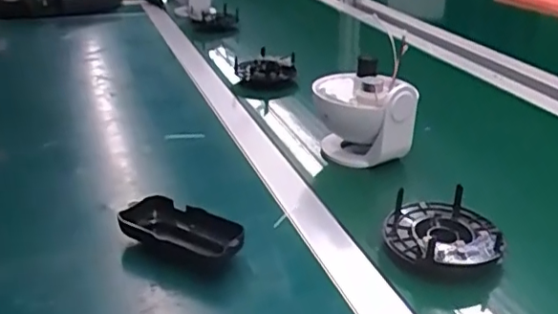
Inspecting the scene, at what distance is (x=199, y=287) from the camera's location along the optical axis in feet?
1.513

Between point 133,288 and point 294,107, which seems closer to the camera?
point 133,288

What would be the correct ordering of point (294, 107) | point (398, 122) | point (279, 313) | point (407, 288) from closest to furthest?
point (279, 313) < point (407, 288) < point (398, 122) < point (294, 107)

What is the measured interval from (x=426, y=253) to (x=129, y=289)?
0.786 feet

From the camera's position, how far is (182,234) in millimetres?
518

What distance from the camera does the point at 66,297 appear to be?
1.437 ft

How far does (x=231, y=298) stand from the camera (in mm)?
454

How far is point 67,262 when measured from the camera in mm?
459

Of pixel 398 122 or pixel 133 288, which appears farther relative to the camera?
pixel 398 122

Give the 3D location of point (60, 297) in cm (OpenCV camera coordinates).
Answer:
(-16.6, 10.7, 44.0)

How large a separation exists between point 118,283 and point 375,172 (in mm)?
310

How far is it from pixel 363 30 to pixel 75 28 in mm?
705

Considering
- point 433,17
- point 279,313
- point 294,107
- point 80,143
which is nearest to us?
point 279,313

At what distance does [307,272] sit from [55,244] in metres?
0.205

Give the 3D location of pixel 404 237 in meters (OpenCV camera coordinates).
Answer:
(0.109, 0.070, 0.500)

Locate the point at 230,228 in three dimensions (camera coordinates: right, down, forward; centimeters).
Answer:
(-4.2, 6.2, 50.0)

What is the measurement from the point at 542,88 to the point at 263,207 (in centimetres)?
62.5

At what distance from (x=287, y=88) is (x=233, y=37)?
397 mm

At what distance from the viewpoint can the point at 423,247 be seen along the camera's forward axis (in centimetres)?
47.4

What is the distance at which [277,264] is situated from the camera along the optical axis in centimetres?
48.8

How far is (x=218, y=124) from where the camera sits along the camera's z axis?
2.331 ft

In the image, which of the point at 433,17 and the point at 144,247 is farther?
the point at 433,17

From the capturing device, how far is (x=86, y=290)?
44.8 centimetres
